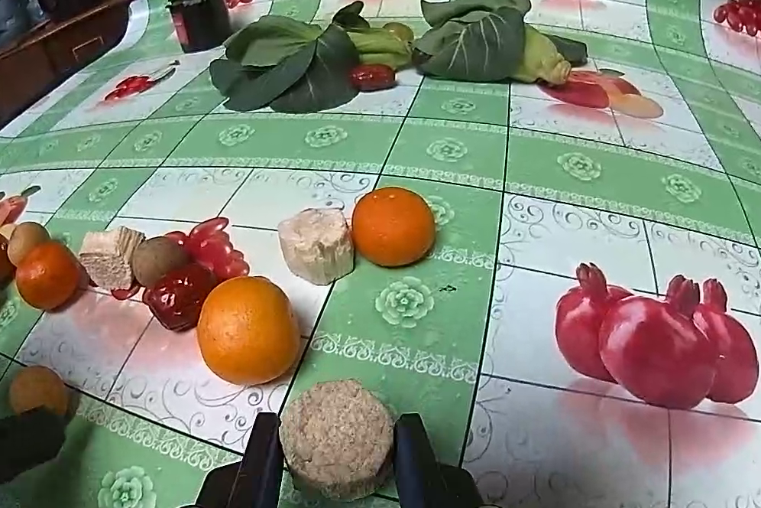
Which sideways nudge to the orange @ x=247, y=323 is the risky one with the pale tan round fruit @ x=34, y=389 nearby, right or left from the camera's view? left
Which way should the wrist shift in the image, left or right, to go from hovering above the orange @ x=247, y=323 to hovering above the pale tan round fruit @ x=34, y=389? left
